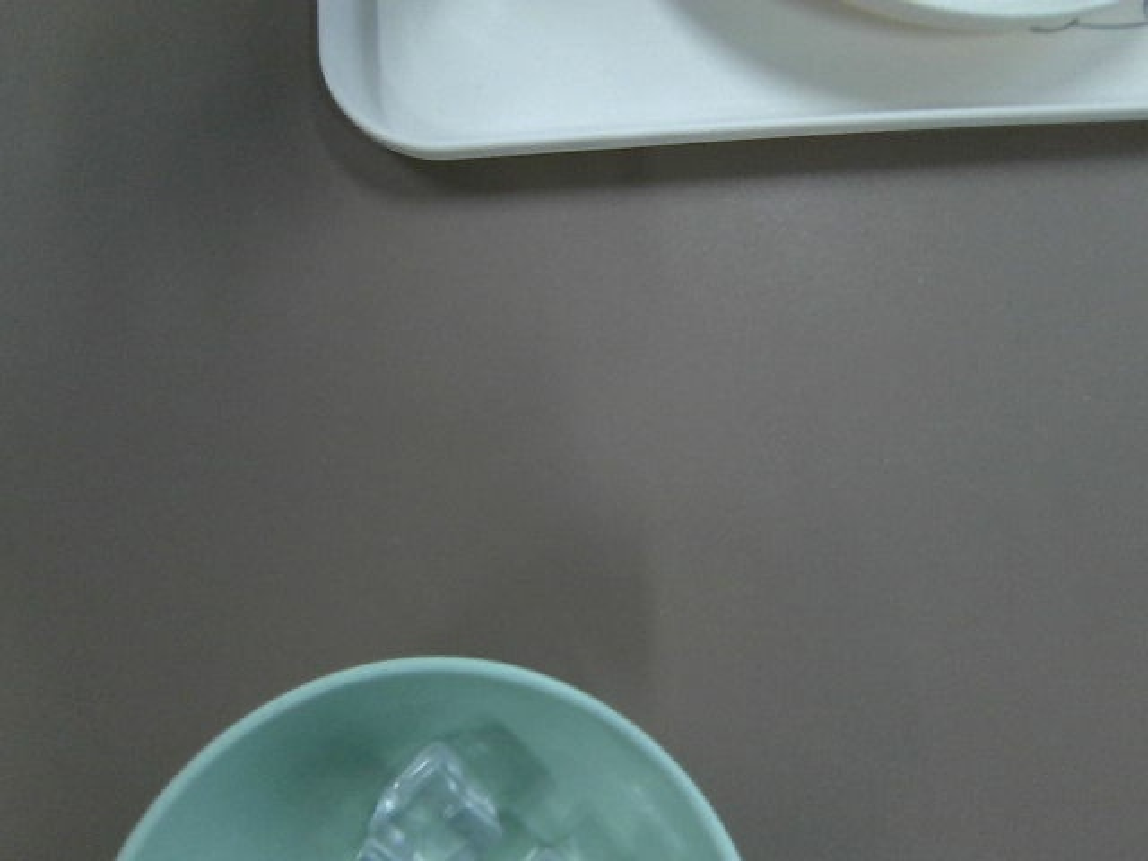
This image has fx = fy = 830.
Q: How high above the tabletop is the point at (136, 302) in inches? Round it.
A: 0 inches
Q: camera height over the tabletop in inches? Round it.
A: 9 inches
